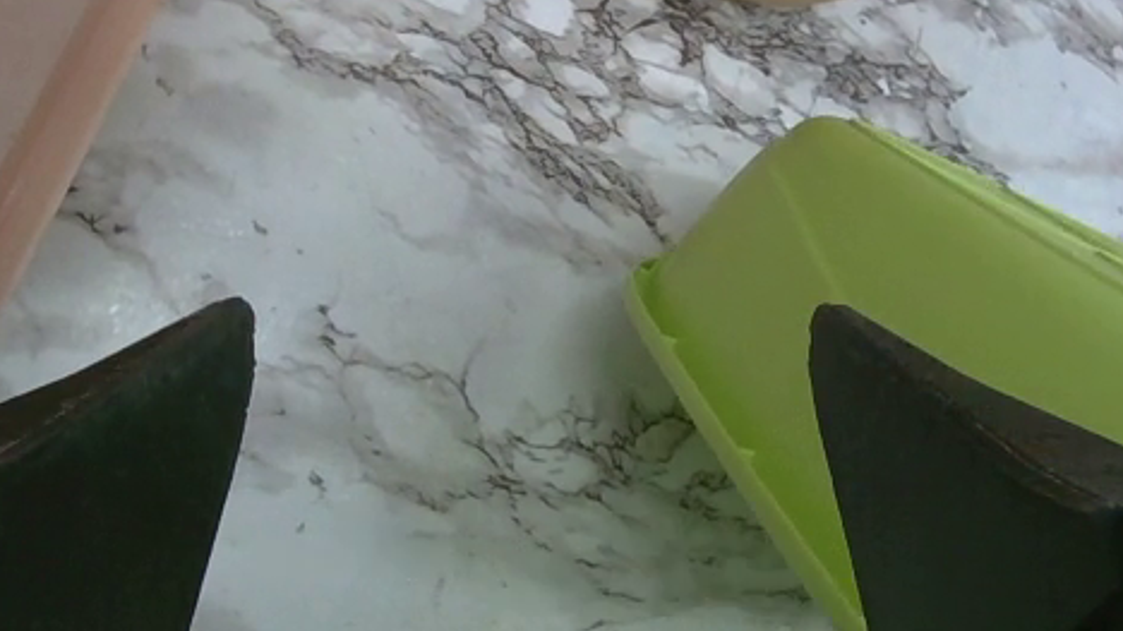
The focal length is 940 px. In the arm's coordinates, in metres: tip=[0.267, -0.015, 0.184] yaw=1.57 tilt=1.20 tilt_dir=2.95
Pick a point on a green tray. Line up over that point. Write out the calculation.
Green tray: pixel (1052, 313)
Where the gripper would land: (313, 400)
Error right in the image: about 0.121 m
Error up in the image: about 0.010 m
Image right, in the arm's axes = (cos(yaw), sin(yaw)) = (cos(1.57), sin(1.57)) = (0.001, 1.000)
Image up, in the arm's axes = (-sin(yaw), cos(yaw)) = (-1.000, 0.001)
Move = error right * image right + error up * image up = 0.121 * (0.001, 1.000) + 0.010 * (-1.000, 0.001) = (-0.010, 0.121) m
Goal = tip + move = (0.267, -0.015) + (-0.010, 0.121) = (0.257, 0.106) m
Length of the move = sqrt((-0.010)^2 + 0.121^2) = 0.121 m
Lined up before moving (within 0.02 m)? 0.121 >= 0.02, so no
